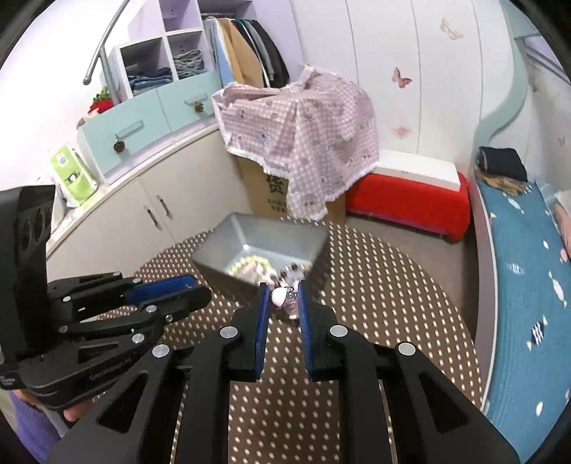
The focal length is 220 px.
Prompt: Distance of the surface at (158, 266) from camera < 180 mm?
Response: No.

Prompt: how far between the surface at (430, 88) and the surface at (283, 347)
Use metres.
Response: Around 1.453 m, point to point.

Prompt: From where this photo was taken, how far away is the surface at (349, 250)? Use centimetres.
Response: Close to 30.2 cm.

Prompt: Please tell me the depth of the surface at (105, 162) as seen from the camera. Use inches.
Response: 25.1 in from the camera.

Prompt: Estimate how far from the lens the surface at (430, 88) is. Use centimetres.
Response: Roughly 83.8 cm.

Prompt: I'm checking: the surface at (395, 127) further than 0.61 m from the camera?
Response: Yes.

